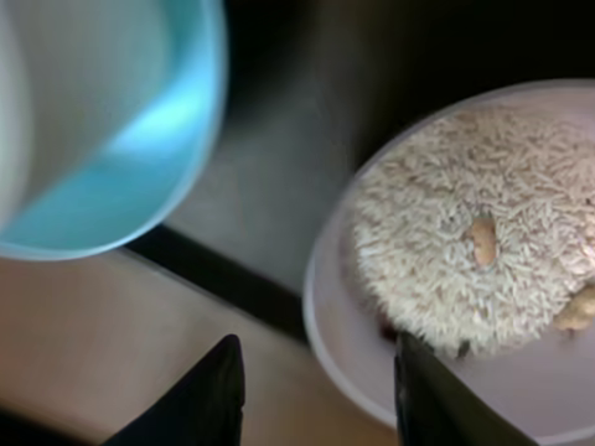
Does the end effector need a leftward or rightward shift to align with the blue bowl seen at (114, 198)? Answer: Left
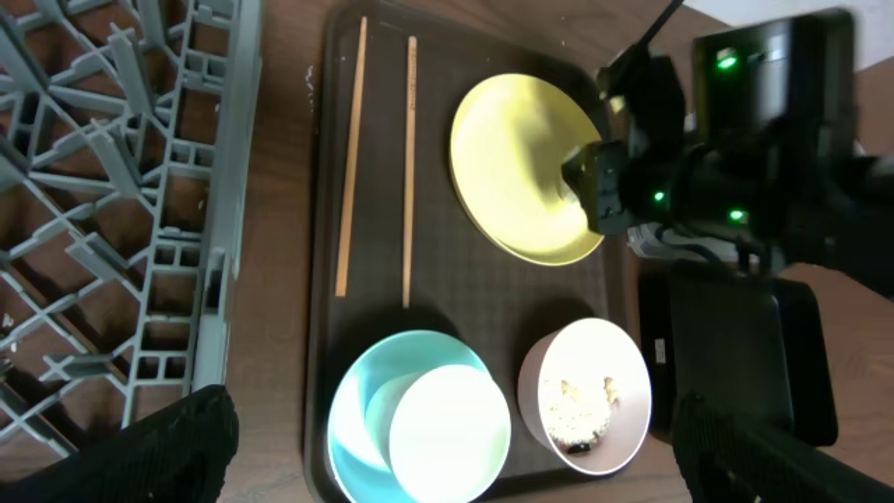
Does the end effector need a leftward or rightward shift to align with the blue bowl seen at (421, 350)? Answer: Left
